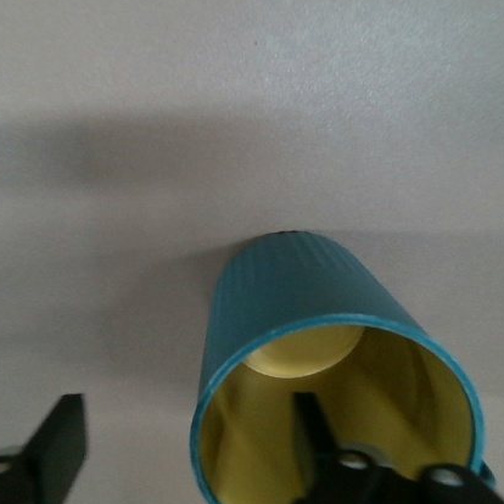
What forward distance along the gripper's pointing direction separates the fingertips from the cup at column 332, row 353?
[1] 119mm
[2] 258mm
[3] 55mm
[3] 55mm
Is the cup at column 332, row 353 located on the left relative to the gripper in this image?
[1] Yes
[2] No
[2] No
